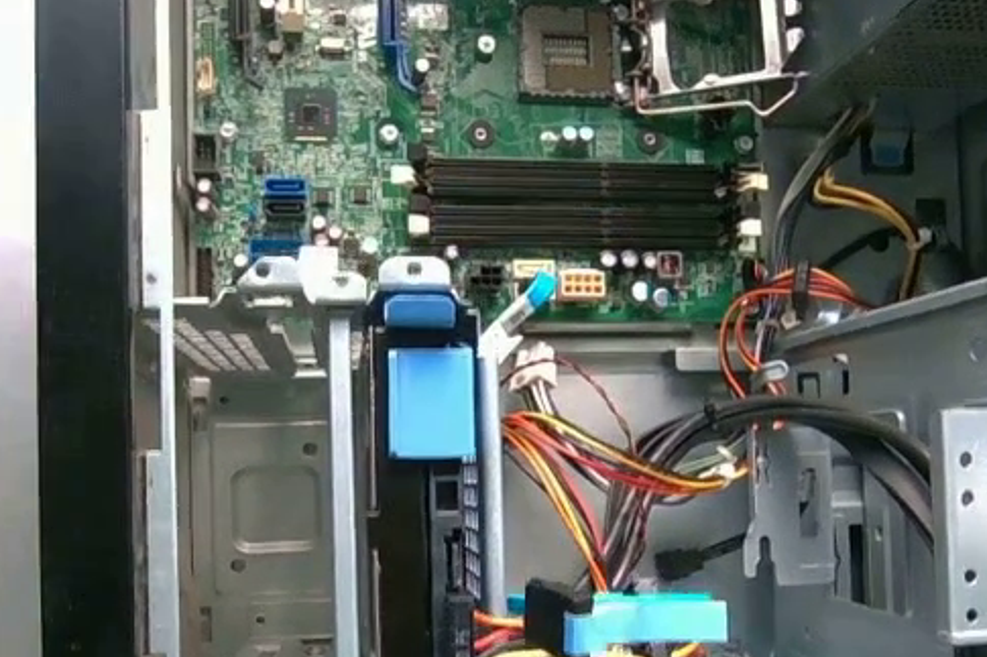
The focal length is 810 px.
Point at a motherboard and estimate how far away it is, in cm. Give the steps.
Pixel: (405, 96)
Opposite edges: (194, 133), (756, 133)
Apparent size = 756 − 194 = 562 px
True size ≈ 24.1 cm
Depth = focal length × true size / apparent size = 810 × 24.1 / 562 = 34.7 cm
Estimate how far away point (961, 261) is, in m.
0.371
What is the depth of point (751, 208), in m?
0.333
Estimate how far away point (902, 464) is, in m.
0.255
